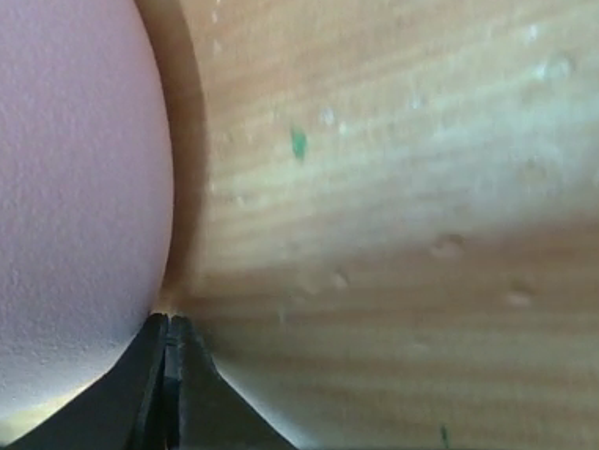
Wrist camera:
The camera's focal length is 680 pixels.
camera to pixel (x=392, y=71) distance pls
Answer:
It's roughly 10.6 cm from the lens.
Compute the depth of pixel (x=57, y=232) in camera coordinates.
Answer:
Estimated at 11.0 cm.
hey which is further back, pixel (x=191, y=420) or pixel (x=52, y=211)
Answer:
That would be pixel (x=52, y=211).
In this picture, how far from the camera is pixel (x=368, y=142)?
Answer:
It's 11.1 cm away.
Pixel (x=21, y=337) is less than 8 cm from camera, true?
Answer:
No
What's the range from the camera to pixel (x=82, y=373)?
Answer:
Its depth is about 12.9 cm.
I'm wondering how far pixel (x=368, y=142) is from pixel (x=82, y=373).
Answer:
Roughly 7.1 cm in a straight line.
